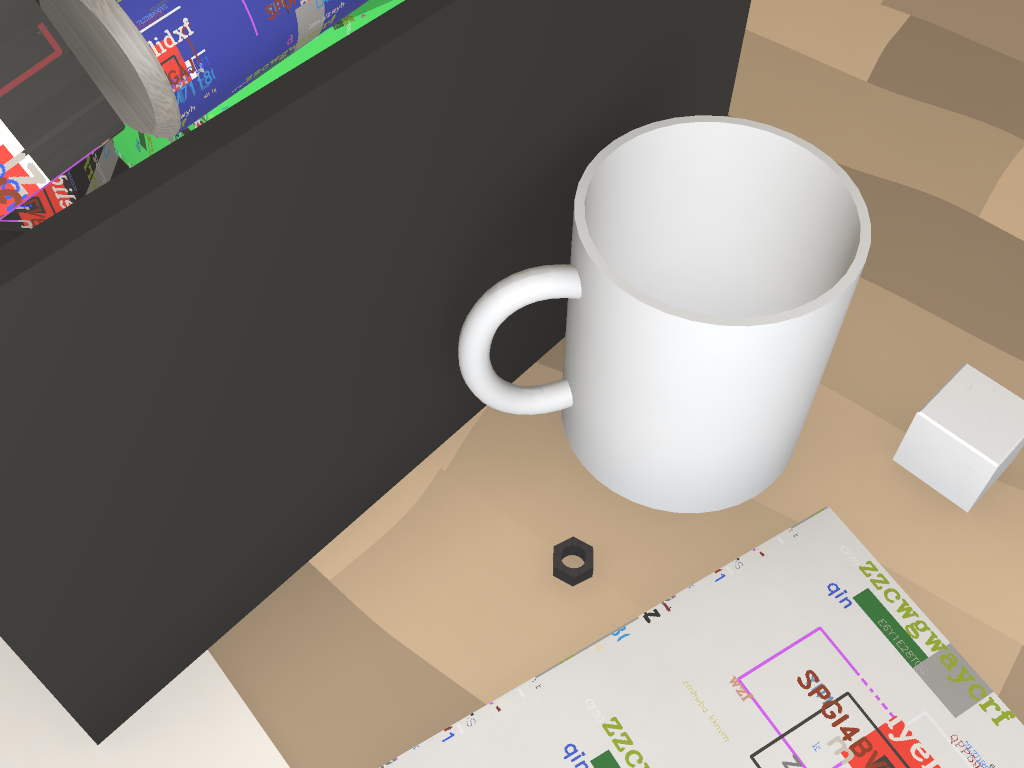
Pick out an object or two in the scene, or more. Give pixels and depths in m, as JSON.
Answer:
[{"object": "cube", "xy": [964, 437], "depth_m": 0.358}, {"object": "mug", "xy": [700, 251], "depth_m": 0.390}]

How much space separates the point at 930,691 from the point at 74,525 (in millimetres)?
241

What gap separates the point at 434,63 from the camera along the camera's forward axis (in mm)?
266

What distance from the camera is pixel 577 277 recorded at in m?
0.325

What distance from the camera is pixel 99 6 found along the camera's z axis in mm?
272

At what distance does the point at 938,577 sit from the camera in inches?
14.22

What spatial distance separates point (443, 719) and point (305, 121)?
184 millimetres

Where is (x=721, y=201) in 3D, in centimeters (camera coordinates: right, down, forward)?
(7.0, -6.1, 37.0)

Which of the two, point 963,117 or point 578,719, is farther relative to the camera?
point 963,117

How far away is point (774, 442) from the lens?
35.2 cm

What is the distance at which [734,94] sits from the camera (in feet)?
1.659

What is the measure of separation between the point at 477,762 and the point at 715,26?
0.245 m

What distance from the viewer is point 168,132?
0.300 m

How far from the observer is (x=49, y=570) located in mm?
263

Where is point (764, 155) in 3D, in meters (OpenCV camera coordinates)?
(0.080, -0.072, 0.349)

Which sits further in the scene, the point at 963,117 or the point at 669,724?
the point at 963,117

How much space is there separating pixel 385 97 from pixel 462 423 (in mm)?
156

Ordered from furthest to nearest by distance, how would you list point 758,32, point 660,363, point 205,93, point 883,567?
point 758,32 → point 883,567 → point 660,363 → point 205,93
